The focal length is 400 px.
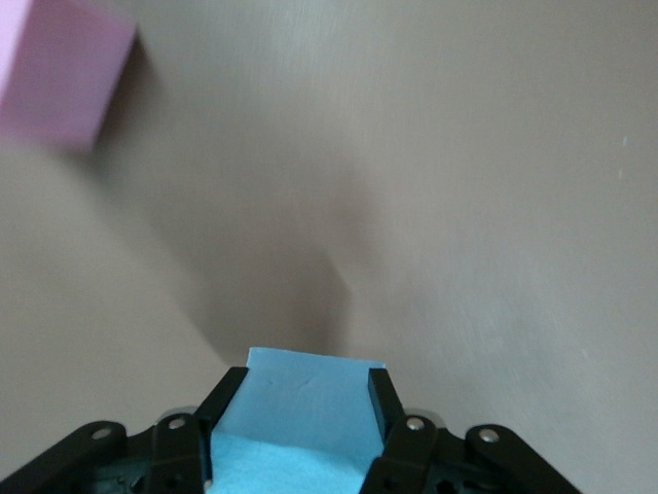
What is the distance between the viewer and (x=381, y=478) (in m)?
0.086

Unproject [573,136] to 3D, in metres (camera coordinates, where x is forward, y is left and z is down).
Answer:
(0.184, -0.112, -0.054)

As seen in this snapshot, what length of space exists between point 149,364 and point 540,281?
21.8cm

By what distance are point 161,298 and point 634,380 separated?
0.258 metres

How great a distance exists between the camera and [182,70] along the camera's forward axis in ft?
0.616

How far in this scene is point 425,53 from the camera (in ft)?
0.589

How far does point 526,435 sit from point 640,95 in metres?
0.182

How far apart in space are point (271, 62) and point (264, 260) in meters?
0.096

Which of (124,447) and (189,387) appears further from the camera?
(189,387)

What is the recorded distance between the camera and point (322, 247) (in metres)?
0.204

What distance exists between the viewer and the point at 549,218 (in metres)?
0.194

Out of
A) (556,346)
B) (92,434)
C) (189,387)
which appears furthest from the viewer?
(189,387)

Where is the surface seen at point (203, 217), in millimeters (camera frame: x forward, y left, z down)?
(204, 66, -17)

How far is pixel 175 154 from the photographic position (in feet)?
0.648

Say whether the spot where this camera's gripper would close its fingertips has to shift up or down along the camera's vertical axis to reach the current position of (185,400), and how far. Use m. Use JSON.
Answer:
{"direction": "down", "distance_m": 0.025}

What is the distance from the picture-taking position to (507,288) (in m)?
0.203

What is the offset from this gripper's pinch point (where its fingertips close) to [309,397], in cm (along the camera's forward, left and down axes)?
(-2.5, -0.3, -1.1)

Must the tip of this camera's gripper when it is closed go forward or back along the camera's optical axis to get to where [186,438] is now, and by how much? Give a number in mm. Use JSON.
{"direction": "back", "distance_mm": 57}

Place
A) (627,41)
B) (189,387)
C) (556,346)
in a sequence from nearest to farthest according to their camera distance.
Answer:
(627,41), (556,346), (189,387)

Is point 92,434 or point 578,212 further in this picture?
point 578,212

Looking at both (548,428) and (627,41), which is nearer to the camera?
(627,41)

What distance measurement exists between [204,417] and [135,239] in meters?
0.123

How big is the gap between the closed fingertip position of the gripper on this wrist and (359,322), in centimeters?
6.0

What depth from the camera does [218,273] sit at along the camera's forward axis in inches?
8.31

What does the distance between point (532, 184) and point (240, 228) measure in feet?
0.477

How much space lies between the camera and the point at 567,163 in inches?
7.36

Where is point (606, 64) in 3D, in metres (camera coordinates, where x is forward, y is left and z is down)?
(0.176, -0.122, -0.083)
